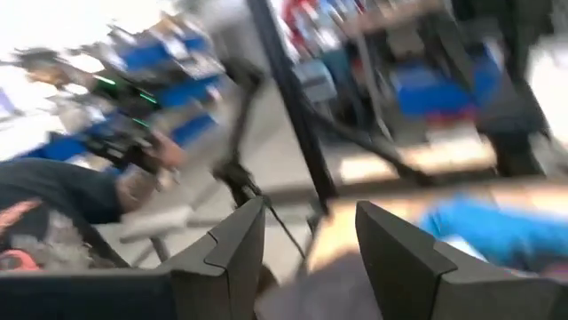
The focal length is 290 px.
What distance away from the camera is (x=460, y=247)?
34.0 centimetres

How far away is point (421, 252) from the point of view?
67 mm

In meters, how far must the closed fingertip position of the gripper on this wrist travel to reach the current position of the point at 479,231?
0.377

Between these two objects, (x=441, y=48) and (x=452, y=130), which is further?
(x=452, y=130)

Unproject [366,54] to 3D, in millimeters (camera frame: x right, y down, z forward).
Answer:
(670, -879, 2349)

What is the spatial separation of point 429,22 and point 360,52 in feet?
7.513

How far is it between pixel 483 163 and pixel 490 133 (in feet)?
0.268

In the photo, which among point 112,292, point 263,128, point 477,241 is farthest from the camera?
point 263,128

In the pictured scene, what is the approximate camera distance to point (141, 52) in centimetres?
358.4

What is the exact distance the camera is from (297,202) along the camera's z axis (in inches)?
28.15

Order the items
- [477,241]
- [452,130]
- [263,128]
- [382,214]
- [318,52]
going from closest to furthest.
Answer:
1. [382,214]
2. [477,241]
3. [452,130]
4. [318,52]
5. [263,128]

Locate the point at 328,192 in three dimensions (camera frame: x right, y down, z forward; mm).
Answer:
(99, 70, 656)

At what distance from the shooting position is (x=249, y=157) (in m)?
3.554

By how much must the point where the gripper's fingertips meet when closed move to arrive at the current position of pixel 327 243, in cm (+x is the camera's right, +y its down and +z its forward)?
(7.2, 13.9, 44.7)

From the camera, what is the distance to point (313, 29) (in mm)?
2601

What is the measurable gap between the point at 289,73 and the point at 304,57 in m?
2.202

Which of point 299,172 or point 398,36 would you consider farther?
point 299,172

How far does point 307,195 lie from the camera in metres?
0.721

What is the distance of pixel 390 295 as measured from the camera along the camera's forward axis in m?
0.079

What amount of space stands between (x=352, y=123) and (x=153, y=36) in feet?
9.381

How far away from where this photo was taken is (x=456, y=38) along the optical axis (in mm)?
272

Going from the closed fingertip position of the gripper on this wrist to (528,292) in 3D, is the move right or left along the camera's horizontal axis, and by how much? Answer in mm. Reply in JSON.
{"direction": "right", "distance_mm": 24}

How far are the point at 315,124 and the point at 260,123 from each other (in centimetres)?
436.6

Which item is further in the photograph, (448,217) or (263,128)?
(263,128)

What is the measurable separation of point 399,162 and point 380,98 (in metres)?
2.064

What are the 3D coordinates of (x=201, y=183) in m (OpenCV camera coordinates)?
(-1.021, 0.262, 3.478)

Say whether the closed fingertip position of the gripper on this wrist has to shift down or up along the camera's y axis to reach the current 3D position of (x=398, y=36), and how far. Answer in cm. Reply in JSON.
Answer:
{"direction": "up", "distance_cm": 15.7}
